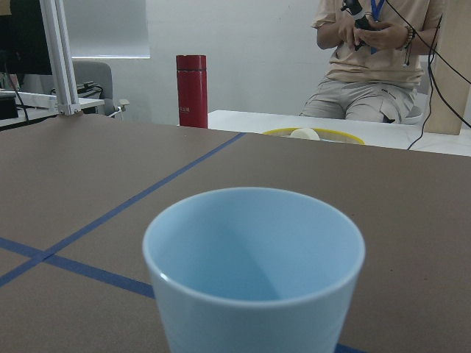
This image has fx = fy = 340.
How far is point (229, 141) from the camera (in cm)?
54.8
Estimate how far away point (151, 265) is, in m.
0.11
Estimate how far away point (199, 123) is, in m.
0.75
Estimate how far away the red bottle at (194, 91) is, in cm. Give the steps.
True span ~ 6.3 cm
Edges: (177, 92), (206, 91)
Span in the image = sqrt((206 - 177)**2 + (92 - 91)**2) = 29 px
Distance from the camera = focal length * true span / span in the image = 340 * 6.3 / 29 = 73.9 cm
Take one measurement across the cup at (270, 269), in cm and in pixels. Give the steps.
True span ~ 6.8 cm
Edges: (147, 269), (361, 269)
Span in the image = 361 - 147 = 214 px
